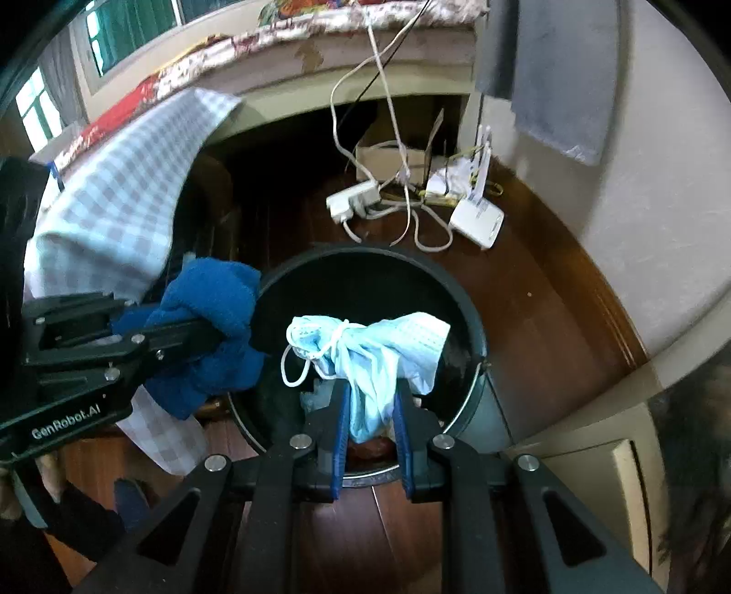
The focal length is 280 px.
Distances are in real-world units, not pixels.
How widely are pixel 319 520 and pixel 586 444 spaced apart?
39.4cm

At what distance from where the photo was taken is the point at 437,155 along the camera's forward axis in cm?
78.1

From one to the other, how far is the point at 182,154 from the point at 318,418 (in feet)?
1.477

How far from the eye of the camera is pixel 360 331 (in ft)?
0.416

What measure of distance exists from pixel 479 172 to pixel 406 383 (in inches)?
26.48

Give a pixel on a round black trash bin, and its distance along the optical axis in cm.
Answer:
(457, 292), 26.0 cm

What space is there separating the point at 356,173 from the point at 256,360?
2.562ft

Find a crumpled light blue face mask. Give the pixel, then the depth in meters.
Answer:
(370, 347), 0.121 meters

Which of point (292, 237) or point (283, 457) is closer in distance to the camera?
point (283, 457)

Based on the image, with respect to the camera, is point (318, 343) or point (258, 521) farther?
point (318, 343)

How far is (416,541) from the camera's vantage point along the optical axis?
0.331m

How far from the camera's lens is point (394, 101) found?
685mm

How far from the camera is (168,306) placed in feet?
0.370

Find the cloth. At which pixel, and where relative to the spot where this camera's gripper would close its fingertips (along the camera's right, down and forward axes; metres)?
(210, 297), offset (-0.078, -0.045, -0.007)

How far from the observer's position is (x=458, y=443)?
76mm

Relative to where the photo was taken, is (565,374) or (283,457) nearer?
(283,457)

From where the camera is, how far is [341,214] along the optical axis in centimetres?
64.3

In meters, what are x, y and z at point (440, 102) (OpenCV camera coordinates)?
(0.221, -0.656, 0.661)

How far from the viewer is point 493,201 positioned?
68.5 centimetres

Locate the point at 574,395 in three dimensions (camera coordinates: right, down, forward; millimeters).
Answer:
(394, 154, 414)
